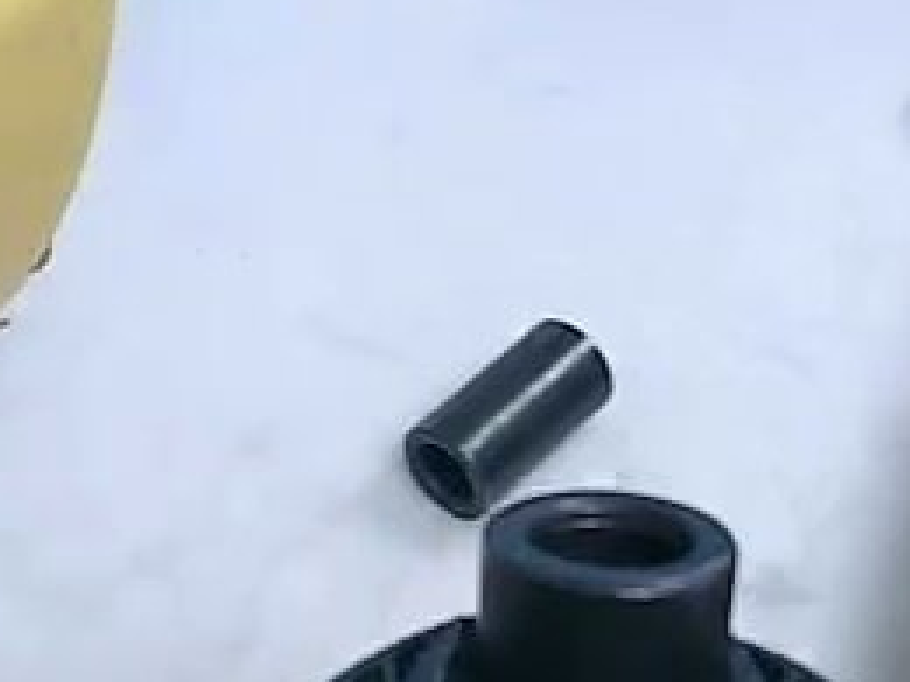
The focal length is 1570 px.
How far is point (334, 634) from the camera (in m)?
0.235
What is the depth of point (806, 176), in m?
0.321
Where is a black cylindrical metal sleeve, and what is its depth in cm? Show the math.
Pixel: (533, 396)
Edge pixels: (425, 492), (591, 341)
Span in the image = sqrt((591 - 425)**2 + (492 - 341)**2) = 224 px
Physical span ~ 3.7 cm
Depth = focal length * physical span / span in the image = 1570 * 3.7 / 224 = 25.9 cm
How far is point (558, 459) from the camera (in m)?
0.262
